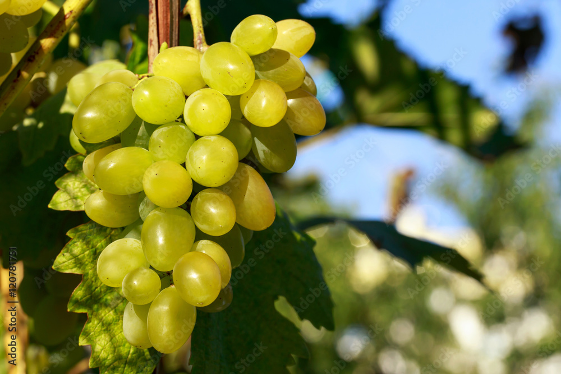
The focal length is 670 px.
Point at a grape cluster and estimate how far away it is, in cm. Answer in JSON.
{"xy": [191, 161], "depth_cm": 23.3}
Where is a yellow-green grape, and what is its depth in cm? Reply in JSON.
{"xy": [250, 198], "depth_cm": 24.0}
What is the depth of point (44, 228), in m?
0.312
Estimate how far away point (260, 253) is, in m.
0.319
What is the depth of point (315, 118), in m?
0.258
